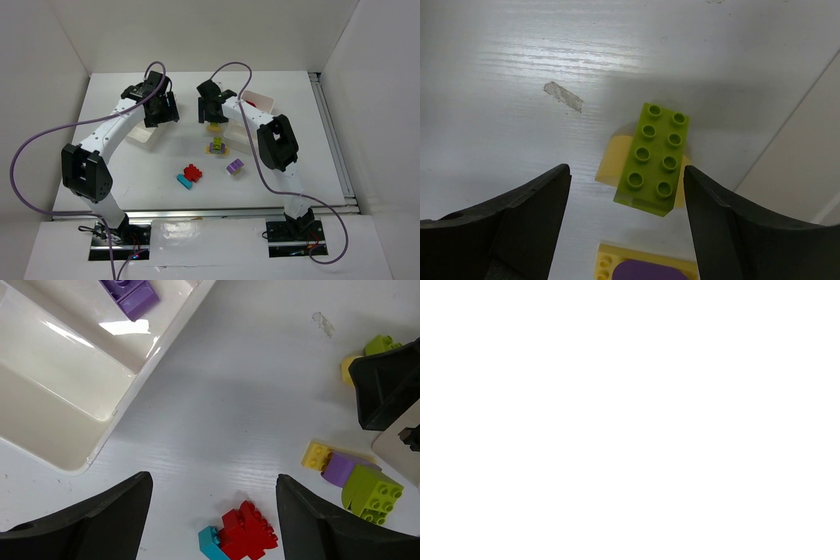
How far forward, along the gripper's axis, is the purple brick at column 130, row 293 from the tips of the jaws? [millimetres] Reply in plain English. Answer: Something like 158 mm.
gripper to the purple brick at column 130, row 293: go left or go right? Reply in plain English. Answer: Left, no doubt.
